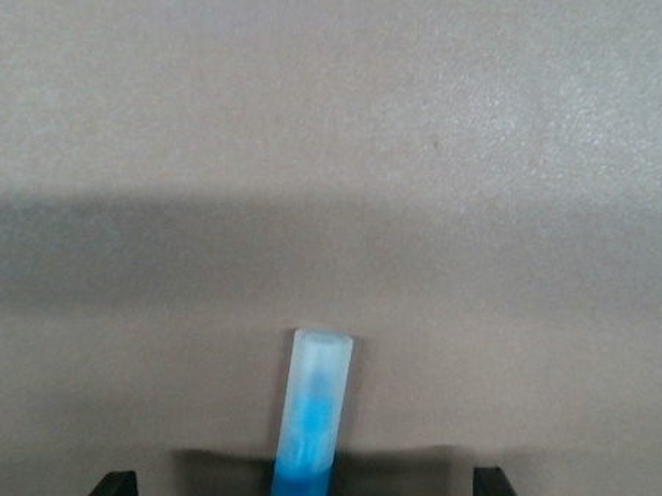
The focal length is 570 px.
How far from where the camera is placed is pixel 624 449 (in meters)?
0.151

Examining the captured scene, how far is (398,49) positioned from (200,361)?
9.7cm

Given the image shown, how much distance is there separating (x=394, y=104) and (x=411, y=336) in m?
0.061

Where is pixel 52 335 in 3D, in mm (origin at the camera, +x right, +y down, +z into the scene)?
(-76, 24, 155)

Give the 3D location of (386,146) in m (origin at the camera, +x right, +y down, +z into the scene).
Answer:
(0.014, -0.026, 0.147)

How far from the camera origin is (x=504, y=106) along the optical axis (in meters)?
0.144

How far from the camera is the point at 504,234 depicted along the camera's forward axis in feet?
0.484

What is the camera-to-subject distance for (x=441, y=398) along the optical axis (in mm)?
153

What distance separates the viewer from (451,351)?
0.151 m

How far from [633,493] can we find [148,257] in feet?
0.487

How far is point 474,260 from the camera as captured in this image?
0.149m

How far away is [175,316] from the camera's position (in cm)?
15.3

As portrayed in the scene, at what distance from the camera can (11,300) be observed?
155mm

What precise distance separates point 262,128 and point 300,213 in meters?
0.024
